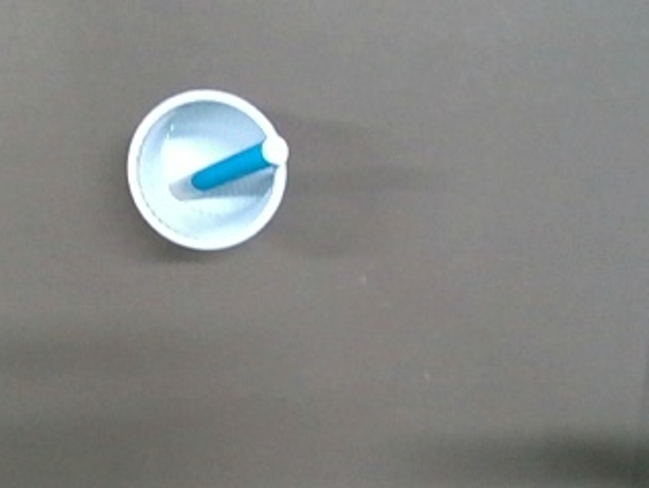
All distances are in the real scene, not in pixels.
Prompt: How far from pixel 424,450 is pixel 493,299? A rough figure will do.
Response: 12 centimetres

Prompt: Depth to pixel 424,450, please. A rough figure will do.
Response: 59 centimetres

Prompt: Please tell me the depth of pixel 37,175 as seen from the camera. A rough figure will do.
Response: 54 centimetres

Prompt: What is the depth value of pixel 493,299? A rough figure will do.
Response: 58 centimetres

